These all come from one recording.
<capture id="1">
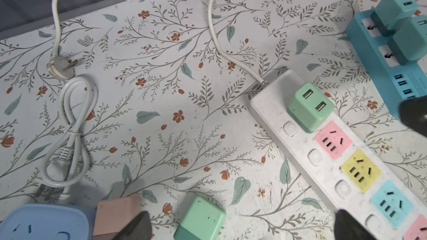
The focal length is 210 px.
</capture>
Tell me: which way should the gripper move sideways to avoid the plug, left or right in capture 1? Left.
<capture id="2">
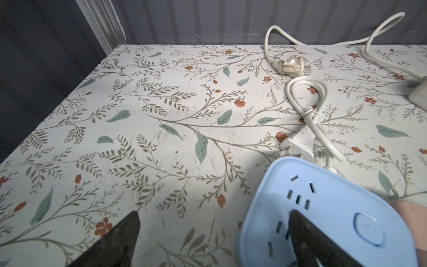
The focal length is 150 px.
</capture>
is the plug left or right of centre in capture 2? Right.
